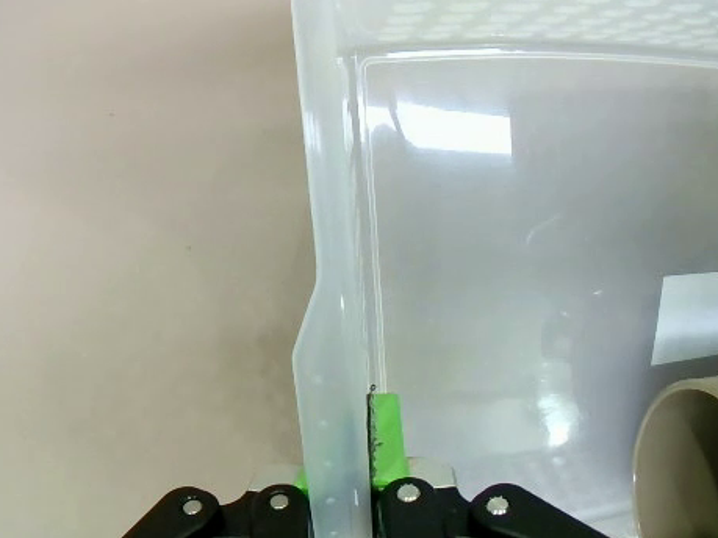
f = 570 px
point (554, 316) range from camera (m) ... 0.19
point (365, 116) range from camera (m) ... 0.17
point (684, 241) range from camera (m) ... 0.19
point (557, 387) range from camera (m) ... 0.20
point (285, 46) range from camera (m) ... 0.17
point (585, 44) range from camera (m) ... 0.16
